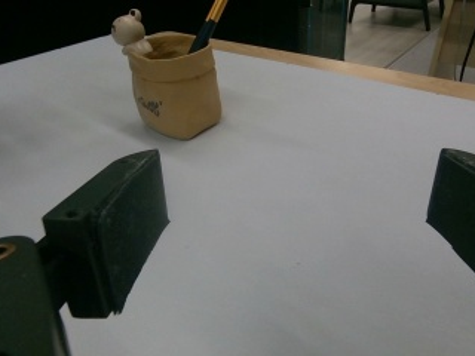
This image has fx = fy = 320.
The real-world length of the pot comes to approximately 0.11 metres.
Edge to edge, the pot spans 0.07 metres.
